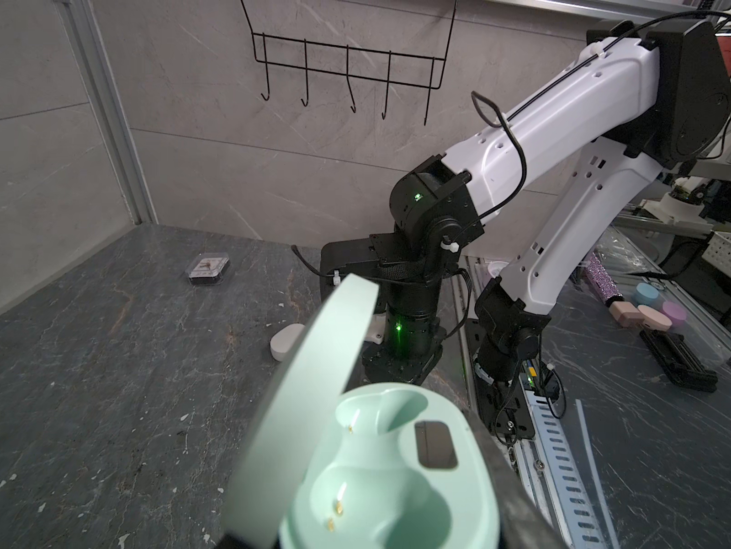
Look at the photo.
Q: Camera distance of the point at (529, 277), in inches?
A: Around 14.1 inches.
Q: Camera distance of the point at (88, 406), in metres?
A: Around 0.414 metres.
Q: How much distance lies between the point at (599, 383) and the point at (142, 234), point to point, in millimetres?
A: Around 923 millimetres.
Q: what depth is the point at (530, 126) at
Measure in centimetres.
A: Around 24.3 centimetres.
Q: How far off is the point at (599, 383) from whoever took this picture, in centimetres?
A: Around 47.3 centimetres.
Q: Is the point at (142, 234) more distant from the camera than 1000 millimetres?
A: No.
